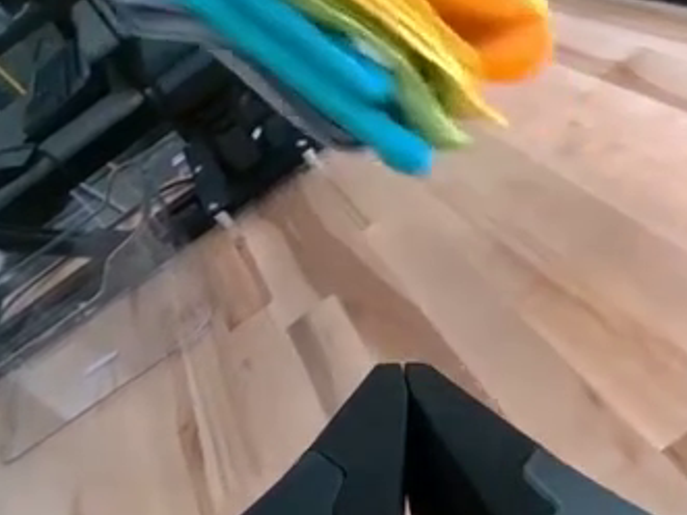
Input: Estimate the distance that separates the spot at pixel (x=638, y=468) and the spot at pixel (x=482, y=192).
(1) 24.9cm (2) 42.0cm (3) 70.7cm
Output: 1
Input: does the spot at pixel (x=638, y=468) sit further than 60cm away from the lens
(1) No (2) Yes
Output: 1
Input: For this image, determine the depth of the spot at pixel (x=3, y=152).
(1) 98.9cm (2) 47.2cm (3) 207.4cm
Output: 1
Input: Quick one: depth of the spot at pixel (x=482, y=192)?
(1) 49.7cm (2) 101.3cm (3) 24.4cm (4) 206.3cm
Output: 1
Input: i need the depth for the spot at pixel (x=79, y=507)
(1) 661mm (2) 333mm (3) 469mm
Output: 3
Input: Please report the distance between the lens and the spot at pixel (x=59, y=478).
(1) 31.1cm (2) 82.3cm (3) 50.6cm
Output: 3
